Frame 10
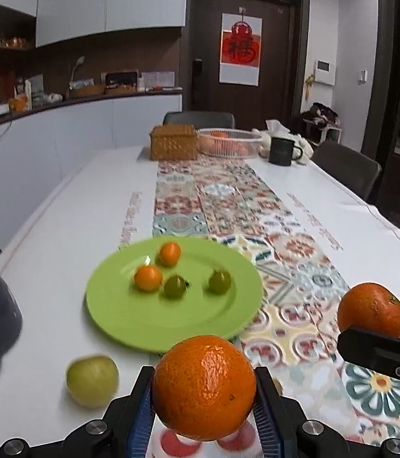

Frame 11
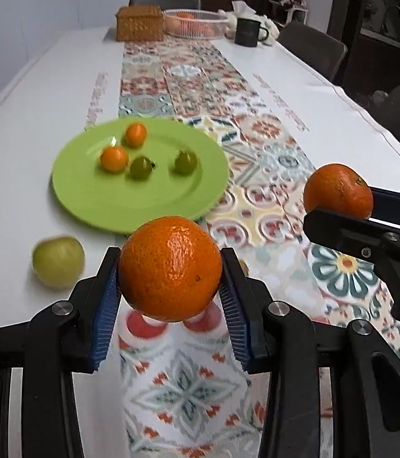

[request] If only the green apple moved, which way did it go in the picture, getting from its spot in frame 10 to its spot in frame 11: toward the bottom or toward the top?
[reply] toward the top
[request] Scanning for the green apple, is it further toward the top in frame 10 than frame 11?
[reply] no
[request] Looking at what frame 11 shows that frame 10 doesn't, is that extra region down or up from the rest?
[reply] down
